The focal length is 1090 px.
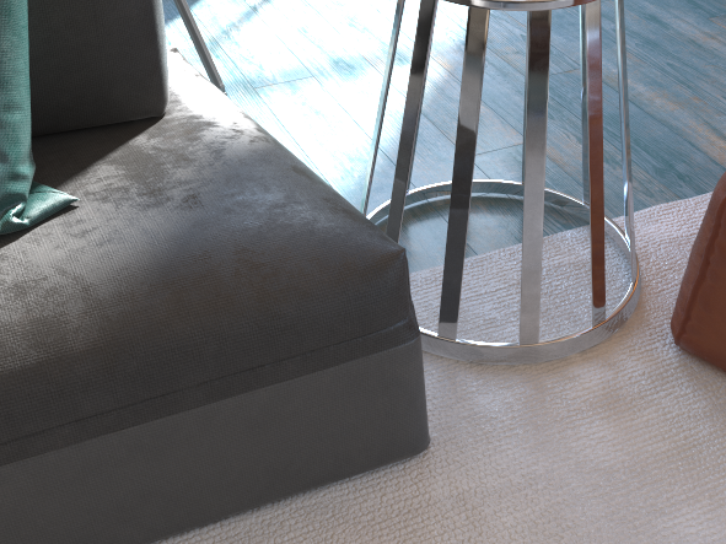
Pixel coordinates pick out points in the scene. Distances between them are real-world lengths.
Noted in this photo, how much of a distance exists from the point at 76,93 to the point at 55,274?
1.35ft

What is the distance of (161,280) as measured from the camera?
1.41 m

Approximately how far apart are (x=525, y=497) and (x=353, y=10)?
184 centimetres

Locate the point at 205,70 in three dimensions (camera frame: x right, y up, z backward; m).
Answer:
(-0.38, 0.48, -2.58)

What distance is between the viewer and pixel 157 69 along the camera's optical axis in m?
1.75

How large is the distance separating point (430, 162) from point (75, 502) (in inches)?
47.7

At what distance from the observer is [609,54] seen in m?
2.81

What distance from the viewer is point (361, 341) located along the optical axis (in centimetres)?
149

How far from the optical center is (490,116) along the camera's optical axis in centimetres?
255

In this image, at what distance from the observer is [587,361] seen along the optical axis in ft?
6.02

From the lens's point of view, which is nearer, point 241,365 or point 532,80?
point 241,365

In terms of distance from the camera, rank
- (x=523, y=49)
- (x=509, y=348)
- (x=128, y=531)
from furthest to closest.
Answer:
(x=523, y=49)
(x=509, y=348)
(x=128, y=531)

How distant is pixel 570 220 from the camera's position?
2188 millimetres

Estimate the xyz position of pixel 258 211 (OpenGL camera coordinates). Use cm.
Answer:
(-15, 8, -153)

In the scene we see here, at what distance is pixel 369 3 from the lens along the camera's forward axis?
311cm

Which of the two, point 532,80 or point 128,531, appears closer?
point 128,531

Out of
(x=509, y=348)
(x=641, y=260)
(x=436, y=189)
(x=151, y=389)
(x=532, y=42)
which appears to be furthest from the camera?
(x=436, y=189)

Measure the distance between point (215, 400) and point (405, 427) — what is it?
313mm

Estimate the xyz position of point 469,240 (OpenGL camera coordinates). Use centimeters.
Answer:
(21, 6, -214)

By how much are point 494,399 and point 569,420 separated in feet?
0.40

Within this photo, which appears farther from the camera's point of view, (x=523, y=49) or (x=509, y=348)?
(x=523, y=49)

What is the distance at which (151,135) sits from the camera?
67.9 inches

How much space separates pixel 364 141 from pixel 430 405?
0.88m
